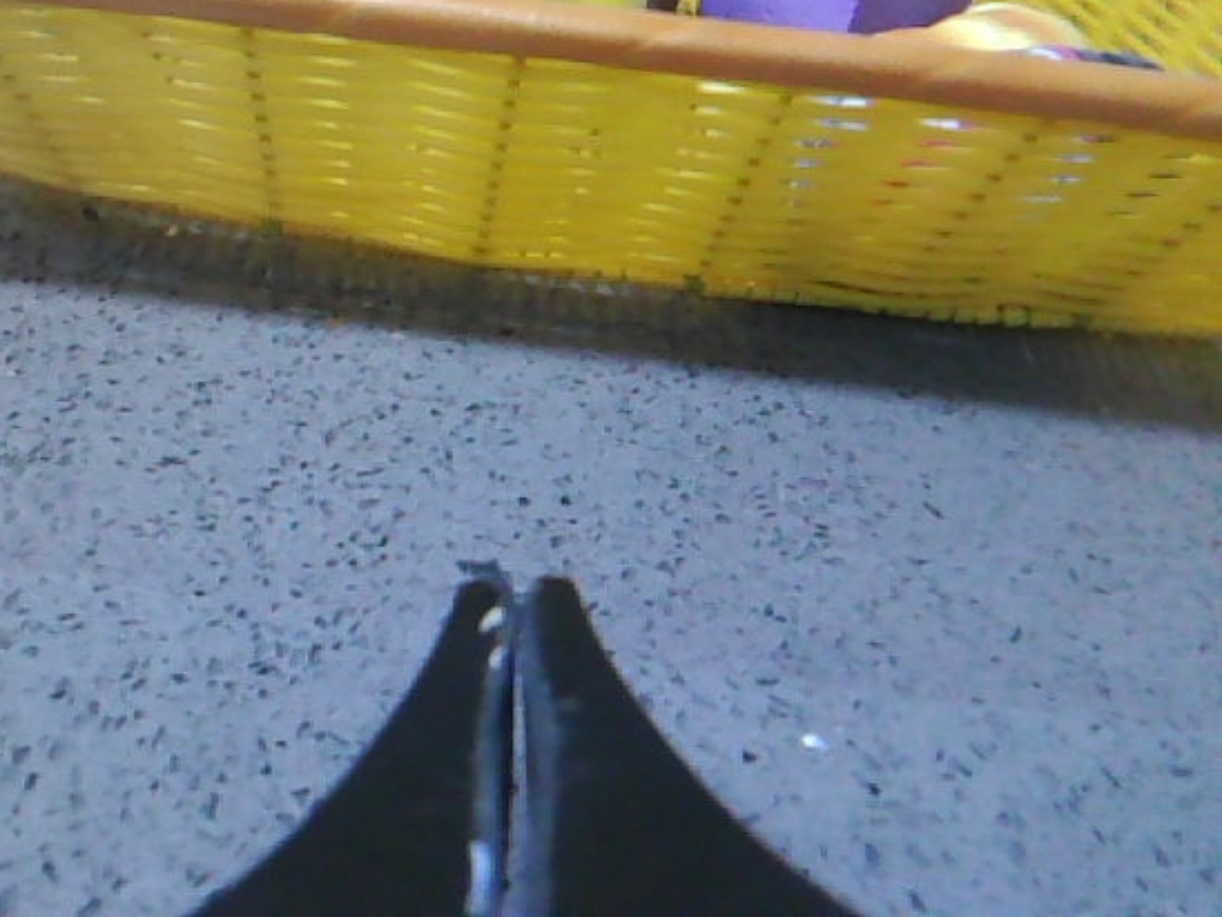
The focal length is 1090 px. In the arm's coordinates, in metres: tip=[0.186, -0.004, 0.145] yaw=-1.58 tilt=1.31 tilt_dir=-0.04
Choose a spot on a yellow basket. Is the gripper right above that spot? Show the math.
Yellow basket: pixel (531, 139)
Spot straight below the gripper: (486, 871)
Offset right in the image ≈ 0.003 m
Offset up in the image ≈ 0.104 m
Image right, in the arm's axes = (cos(yaw), sin(yaw)) = (cos(-1.58), sin(-1.58)) = (-0.009, -1.000)
Image up, in the arm's axes = (-sin(yaw), cos(yaw)) = (1.000, -0.009)
Move = offset right × image right + offset up × image up = 0.003 × (-0.009, -1.000) + 0.104 × (1.000, -0.009) = (0.104, -0.004) m
Target = tip + move = (0.186, -0.004) + (0.104, -0.004) = (0.290, -0.008) m
Distance to move = √(0.104² + (-0.004)²) = 0.104 m
Lined up (within 0.02 m)? 0.104 ≥ 0.02, so no
